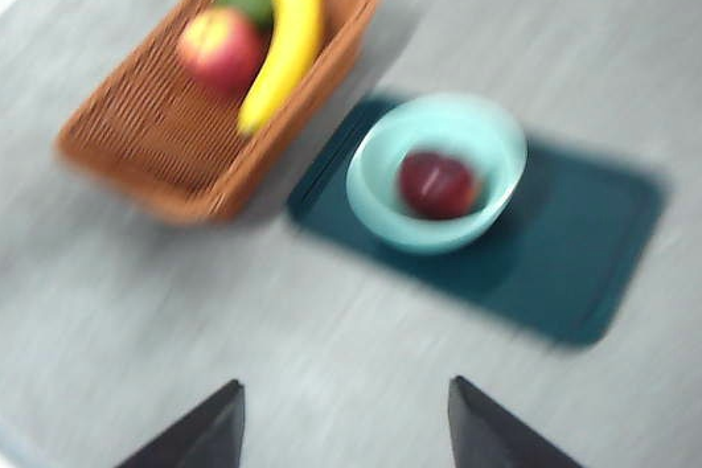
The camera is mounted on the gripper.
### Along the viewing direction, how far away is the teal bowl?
45.6 centimetres

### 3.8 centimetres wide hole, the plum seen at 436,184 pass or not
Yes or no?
No

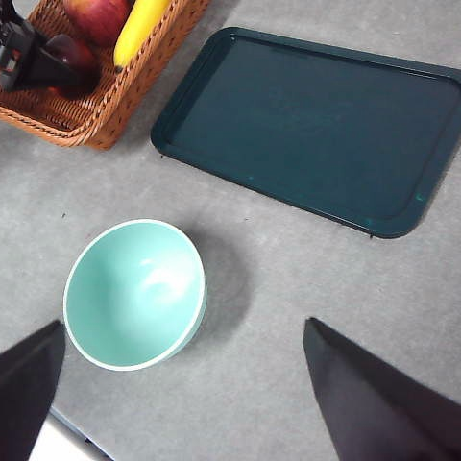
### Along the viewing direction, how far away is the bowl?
39.1 centimetres

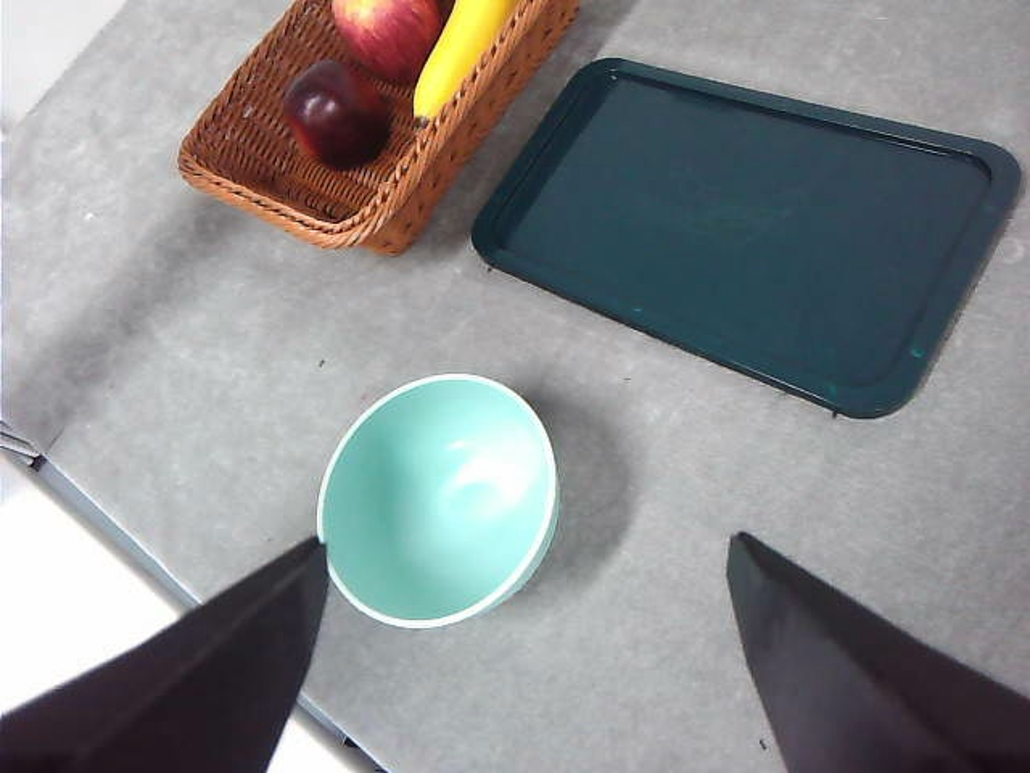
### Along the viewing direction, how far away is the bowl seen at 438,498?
39.2 centimetres

